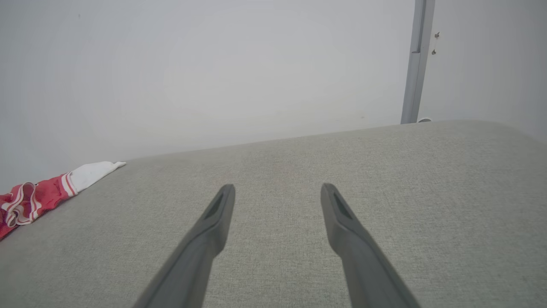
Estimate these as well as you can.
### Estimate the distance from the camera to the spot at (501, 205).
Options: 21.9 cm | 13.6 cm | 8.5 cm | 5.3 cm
21.9 cm

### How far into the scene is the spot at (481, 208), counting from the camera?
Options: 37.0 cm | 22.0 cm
22.0 cm

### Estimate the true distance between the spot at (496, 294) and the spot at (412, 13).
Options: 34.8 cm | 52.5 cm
52.5 cm

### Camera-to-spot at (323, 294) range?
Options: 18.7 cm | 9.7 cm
18.7 cm

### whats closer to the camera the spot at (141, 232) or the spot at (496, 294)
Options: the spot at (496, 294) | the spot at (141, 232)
the spot at (496, 294)

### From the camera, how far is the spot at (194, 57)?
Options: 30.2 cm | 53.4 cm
53.4 cm

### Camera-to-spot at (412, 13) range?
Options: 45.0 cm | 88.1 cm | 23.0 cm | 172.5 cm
45.0 cm

